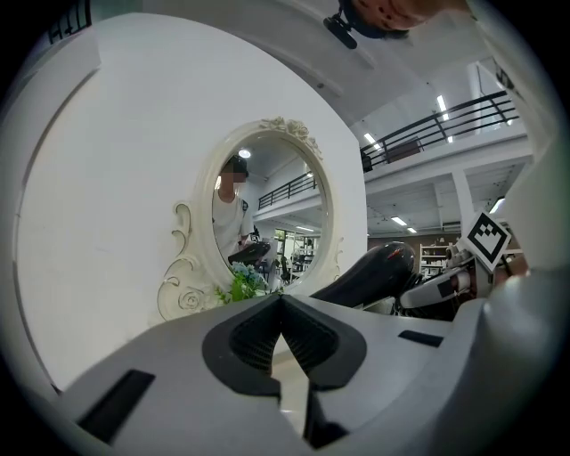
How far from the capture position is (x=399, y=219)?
4.17 meters

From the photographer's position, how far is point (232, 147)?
1.117 ft

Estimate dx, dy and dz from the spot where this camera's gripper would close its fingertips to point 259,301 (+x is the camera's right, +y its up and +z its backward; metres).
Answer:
(-0.025, -0.001, 0.018)

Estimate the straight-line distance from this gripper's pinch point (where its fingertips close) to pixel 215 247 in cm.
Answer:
25.8

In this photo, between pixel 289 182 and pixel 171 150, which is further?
pixel 289 182

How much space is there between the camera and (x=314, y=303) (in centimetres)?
8.6

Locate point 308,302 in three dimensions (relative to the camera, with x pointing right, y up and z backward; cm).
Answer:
(1.9, -5.4, -8.9)

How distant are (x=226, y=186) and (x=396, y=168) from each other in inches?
121.46

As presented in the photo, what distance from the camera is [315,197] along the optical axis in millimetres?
580

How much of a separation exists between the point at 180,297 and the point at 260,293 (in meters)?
0.19

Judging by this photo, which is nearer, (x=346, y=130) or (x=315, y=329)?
(x=315, y=329)

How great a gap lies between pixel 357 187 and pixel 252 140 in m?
0.70

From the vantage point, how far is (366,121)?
3.29 metres

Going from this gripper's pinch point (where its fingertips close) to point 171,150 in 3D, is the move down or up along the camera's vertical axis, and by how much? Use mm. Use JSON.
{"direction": "up", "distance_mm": 253}

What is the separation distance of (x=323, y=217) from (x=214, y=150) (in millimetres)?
480

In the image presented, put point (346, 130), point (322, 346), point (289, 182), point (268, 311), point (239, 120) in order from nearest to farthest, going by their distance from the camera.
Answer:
1. point (322, 346)
2. point (268, 311)
3. point (239, 120)
4. point (289, 182)
5. point (346, 130)

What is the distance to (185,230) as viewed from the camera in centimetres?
27.4

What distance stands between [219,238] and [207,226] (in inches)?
1.87

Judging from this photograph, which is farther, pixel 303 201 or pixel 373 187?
pixel 373 187

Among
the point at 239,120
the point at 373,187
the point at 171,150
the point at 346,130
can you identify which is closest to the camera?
the point at 171,150

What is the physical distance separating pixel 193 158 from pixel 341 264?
67.5 cm

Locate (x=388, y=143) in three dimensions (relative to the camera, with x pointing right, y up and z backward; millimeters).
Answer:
(2502, 1991, -2366)

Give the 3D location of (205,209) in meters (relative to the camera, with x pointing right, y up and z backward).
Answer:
(-0.188, 0.044, -0.298)

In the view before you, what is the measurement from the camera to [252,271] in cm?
33.2

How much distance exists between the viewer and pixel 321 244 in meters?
0.54

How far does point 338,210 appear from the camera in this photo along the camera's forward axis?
577mm

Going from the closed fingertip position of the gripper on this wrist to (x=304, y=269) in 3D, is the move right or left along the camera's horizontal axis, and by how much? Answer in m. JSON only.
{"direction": "right", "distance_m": 0.074}
